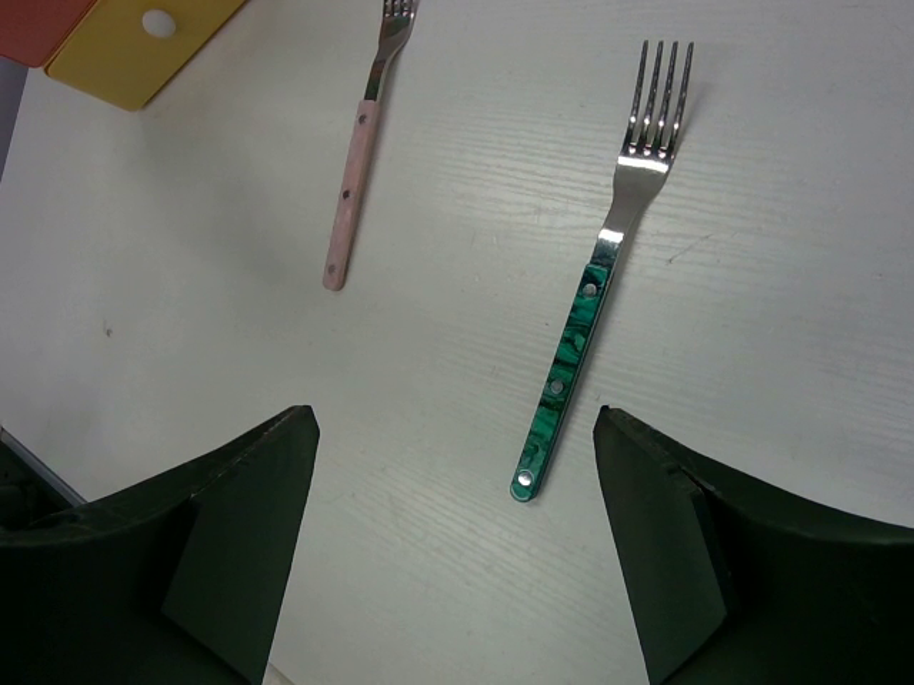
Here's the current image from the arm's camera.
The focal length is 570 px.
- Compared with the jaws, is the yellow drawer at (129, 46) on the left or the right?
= left
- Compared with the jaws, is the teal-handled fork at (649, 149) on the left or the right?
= right
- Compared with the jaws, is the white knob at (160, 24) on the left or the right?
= left
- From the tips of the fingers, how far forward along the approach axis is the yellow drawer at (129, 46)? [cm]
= 35.4
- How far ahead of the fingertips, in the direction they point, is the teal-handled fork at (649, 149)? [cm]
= 15.0
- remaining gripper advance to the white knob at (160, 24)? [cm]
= 35.7
